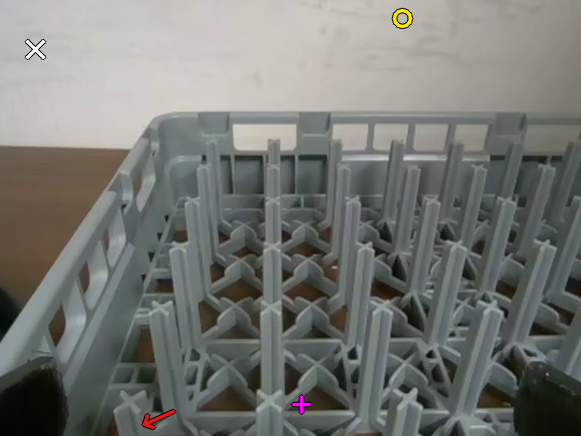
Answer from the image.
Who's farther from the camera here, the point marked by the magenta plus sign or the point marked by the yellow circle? The point marked by the yellow circle
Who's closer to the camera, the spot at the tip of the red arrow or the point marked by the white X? The spot at the tip of the red arrow
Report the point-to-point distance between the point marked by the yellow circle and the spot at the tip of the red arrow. 502 millimeters
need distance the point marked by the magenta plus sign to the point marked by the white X 542 millimeters
